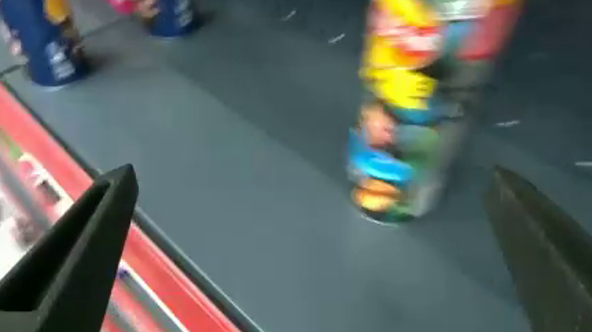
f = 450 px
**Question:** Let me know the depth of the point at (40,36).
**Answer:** 41.7 centimeters

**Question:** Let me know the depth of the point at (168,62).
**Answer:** 50.0 centimeters

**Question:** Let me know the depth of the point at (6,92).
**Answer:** 45.8 centimeters

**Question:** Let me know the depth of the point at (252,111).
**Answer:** 44.9 centimeters

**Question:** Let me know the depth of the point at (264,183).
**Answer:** 38.3 centimeters

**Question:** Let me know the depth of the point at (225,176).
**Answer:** 38.8 centimeters

